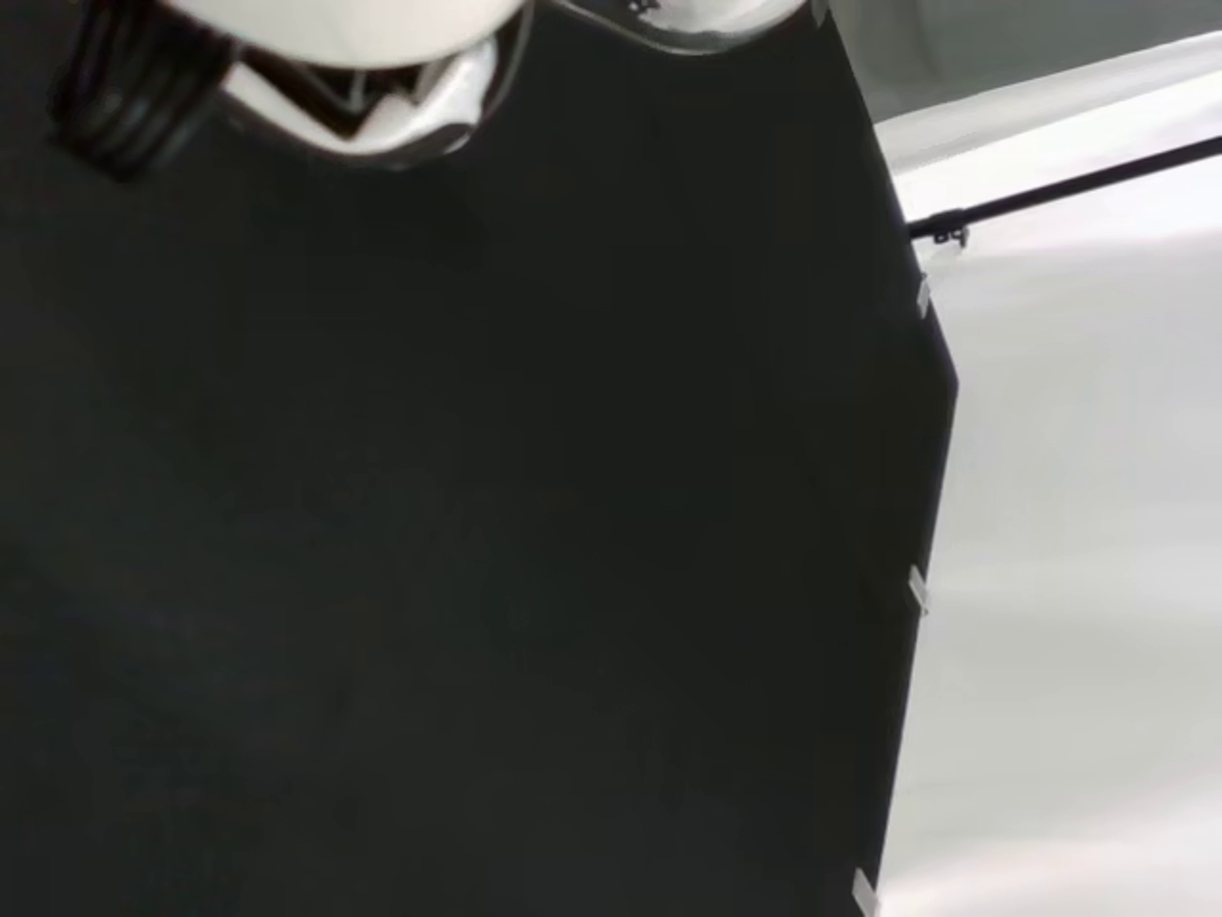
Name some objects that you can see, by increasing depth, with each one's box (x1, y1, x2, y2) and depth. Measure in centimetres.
1. white fabric backdrop: [880, 76, 1222, 917], 77.8 cm
2. black metal pole: [909, 138, 1222, 245], 126.1 cm

